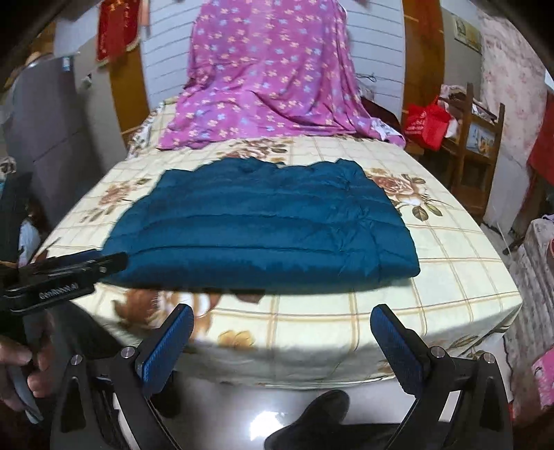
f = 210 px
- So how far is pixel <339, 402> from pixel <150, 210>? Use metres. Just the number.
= 0.666
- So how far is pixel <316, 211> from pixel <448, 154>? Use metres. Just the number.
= 1.174
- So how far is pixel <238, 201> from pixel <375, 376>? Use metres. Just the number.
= 0.471
